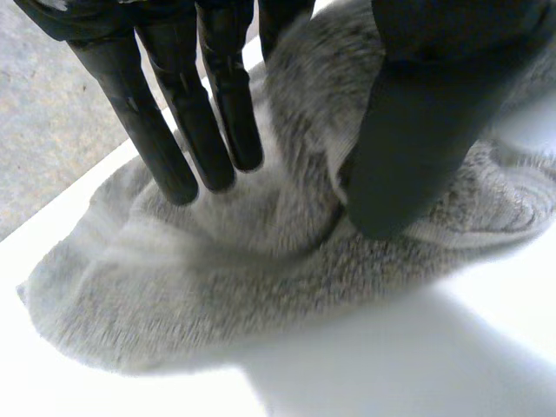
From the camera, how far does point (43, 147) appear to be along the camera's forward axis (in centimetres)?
52.9

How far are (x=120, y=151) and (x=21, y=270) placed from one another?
0.235 metres

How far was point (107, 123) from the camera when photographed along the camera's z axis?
0.564m

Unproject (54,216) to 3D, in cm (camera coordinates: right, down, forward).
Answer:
(-31.6, 0.7, 47.6)

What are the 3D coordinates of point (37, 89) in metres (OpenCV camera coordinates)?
(-0.360, -0.182, 0.504)

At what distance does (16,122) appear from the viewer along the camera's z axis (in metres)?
0.503

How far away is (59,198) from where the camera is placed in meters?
0.542

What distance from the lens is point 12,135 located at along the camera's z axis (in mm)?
506

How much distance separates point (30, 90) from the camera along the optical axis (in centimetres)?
50.0

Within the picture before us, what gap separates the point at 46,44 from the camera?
1.619 ft

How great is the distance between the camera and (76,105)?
0.535 m

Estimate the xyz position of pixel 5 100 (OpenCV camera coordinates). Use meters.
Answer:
(-0.396, -0.161, 0.490)

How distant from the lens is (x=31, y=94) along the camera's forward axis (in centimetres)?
50.2
